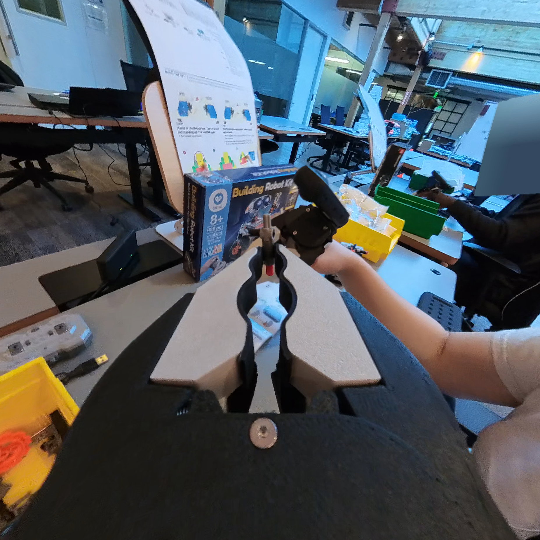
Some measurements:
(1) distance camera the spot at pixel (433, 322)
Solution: 0.39 meters
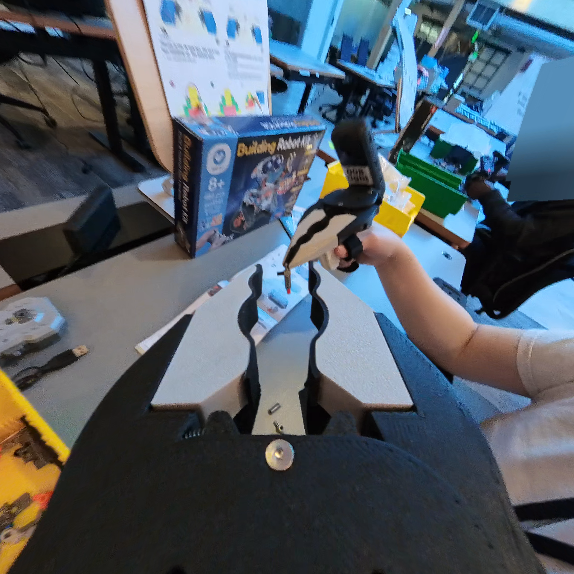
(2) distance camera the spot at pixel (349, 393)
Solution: 0.07 meters
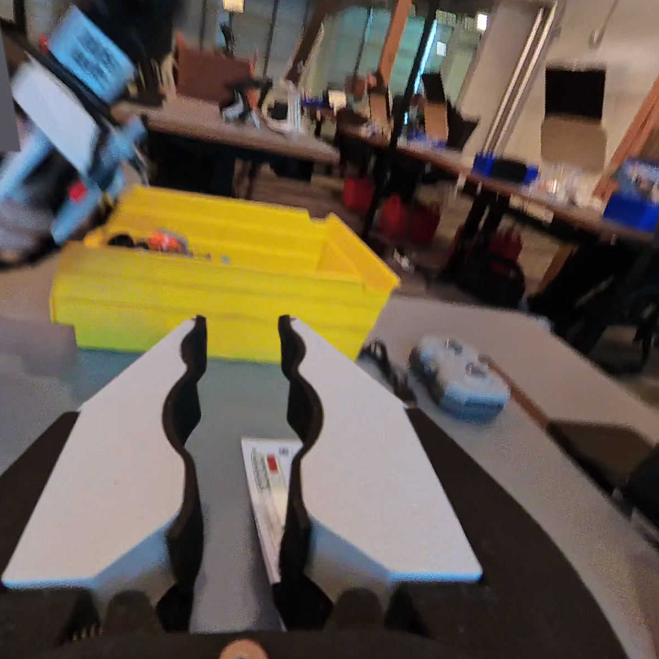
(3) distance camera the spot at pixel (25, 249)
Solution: 0.24 meters
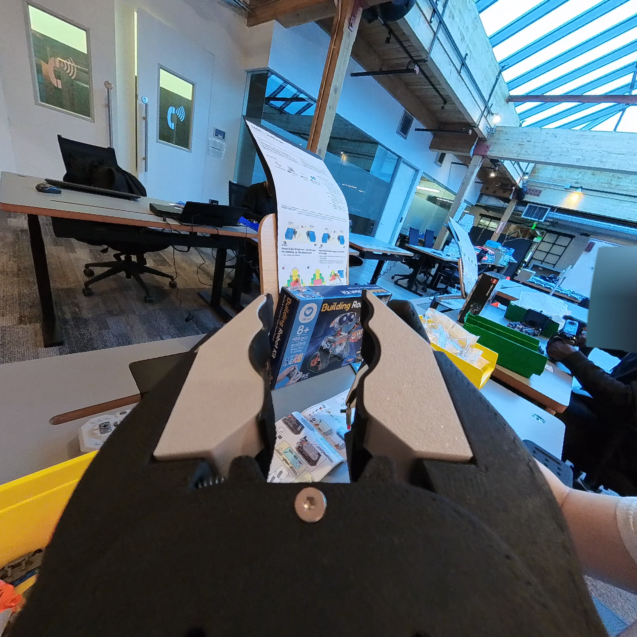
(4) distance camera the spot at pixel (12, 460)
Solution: 0.34 meters
